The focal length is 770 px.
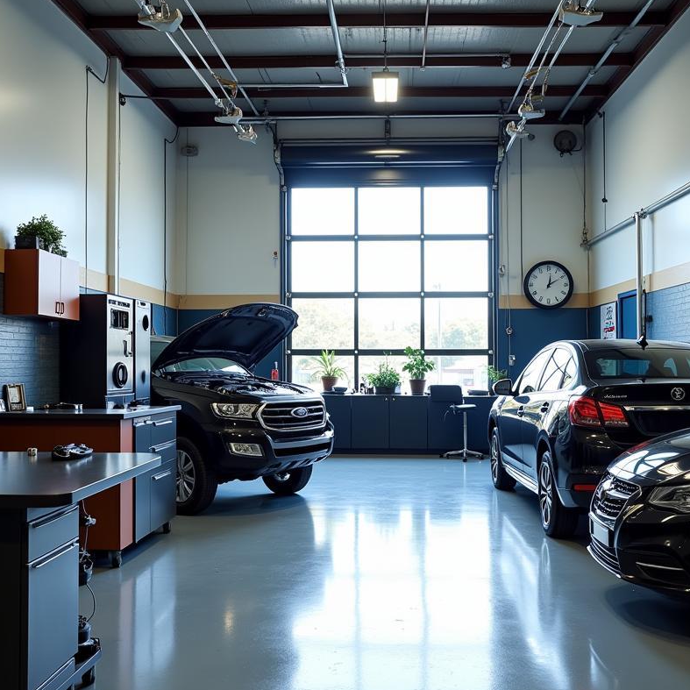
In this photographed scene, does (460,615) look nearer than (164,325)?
Yes

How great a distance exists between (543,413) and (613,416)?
879 millimetres

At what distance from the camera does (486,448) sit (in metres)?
11.3

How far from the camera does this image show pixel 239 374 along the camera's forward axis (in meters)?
7.38

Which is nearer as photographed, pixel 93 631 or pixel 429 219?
pixel 93 631

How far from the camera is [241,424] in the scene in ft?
21.5

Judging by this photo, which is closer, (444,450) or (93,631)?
(93,631)

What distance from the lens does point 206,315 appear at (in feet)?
40.4

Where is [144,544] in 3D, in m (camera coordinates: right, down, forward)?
(-1.43, 1.43, 5.60)

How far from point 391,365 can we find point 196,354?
549cm

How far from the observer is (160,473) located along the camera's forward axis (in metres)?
5.81

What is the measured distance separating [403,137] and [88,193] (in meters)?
5.37

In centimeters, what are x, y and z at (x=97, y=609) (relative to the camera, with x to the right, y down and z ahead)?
(-127, 136, 403)

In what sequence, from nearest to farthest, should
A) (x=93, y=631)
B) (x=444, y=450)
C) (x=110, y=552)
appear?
(x=93, y=631)
(x=110, y=552)
(x=444, y=450)

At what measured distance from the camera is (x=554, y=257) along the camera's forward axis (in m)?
12.1

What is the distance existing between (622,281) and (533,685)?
8.33 m

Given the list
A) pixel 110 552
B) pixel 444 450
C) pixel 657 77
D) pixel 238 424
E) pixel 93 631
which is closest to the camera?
pixel 93 631

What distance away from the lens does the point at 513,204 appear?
12208mm

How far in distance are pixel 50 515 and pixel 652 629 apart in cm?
268

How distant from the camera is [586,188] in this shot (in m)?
12.1

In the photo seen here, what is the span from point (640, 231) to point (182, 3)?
6.10 meters

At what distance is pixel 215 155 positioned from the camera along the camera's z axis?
1248 cm

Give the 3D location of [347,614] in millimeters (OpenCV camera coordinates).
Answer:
(14, 1356, 3904)
